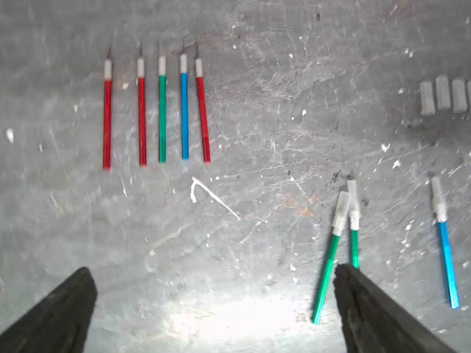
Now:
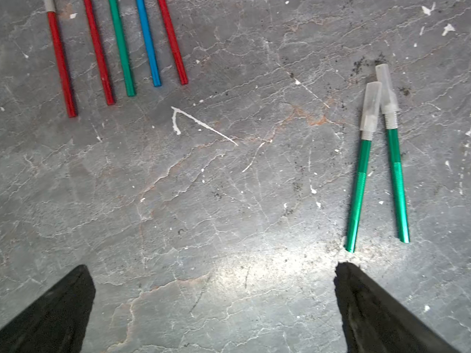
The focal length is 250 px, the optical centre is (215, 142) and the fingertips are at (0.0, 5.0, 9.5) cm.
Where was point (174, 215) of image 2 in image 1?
[177, 272]
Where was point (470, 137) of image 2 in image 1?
[404, 245]
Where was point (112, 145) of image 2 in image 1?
[134, 200]
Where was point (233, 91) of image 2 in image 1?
[243, 176]
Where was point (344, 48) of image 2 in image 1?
[328, 161]
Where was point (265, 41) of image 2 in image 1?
[273, 143]
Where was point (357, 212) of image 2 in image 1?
[323, 291]
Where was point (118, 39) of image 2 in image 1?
[160, 114]
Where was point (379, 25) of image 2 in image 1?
[353, 150]
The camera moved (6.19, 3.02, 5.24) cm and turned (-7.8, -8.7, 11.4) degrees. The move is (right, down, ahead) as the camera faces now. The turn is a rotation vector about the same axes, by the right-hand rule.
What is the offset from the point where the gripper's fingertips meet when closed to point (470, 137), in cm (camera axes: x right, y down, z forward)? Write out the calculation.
Same point in image 1: (404, 245)
Lens distortion: small, but non-square pixels can throw off triangulation
Depth by eye ≈ 22.1 cm
Right of the camera = (x - centre x) × depth / focal length = (470 - 215) × 22.1 / 250 = 22.5 cm
Down from the camera = (y - centre y) × depth / focal length = (137 - 142) × 22.1 / 250 = -0.4 cm
From the fingertips = (right, down, depth) - fingertips = (22.5, -0.4, 22.1) - (0.0, 5.0, 9.5) = (22.5, -5.4, 12.6) cm
Between the fingers? no
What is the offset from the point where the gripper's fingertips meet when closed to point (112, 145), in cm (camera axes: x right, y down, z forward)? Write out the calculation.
Same point in image 1: (134, 200)
Lens distortion: small
Without the rotation = (134, 200) rotated by (7.8, 8.7, -11.4) degrees = (184, 174)
Shift in x = 184 - 112 = 72 px
Pixels from centre = 184 - 215 = -31 px
Depth = (focal length × move right - pixels from centre × move ahead) / shift = (250 × 6.19 - (-31) × 5.24) / 72 = (1547.5 - (-162.44)) / 72 = 1709.94 / 72 = 23.7 cm
Right of the camera = (x - centre x) × depth / focal length = (112 - 215) × 23.7 / 250 = -9.8 cm
Down from the camera = (y - centre y) × depth / focal length = (145 - 142) × 23.7 / 250 = 0.3 cm
From the fingertips = (right, down, depth) - fingertips = (-9.8, 0.3, 23.7) - (0.0, 5.0, 9.5) = (-9.8, -4.7, 14.2) cm
Between the fingers? no
